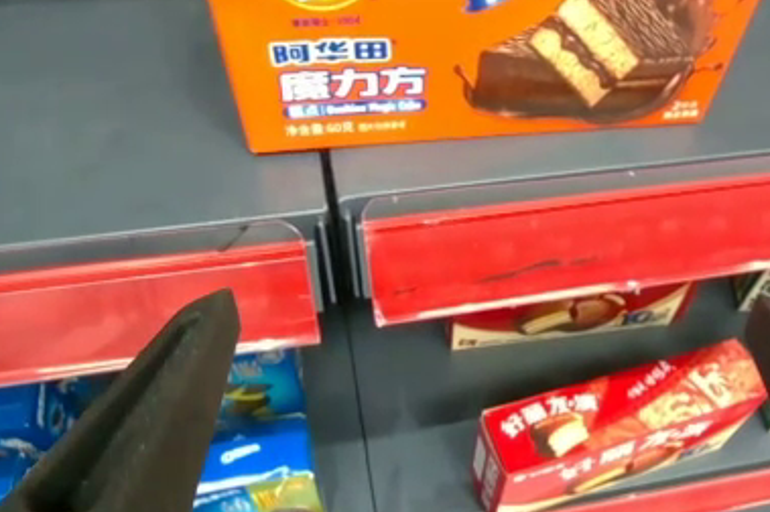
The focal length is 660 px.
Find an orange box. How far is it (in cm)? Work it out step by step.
Pixel: (484, 51)
Endpoints: (224, 61), (730, 61)
Size in pixels = 730 − 224 = 506 px
Actual size ≈ 18.5 cm
Distance = focal length × actual size ÷ size in pixels = 660 × 18.5 ÷ 506 = 24.1 cm
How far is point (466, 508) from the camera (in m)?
0.604
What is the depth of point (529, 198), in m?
0.259
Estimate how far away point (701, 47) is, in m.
0.243
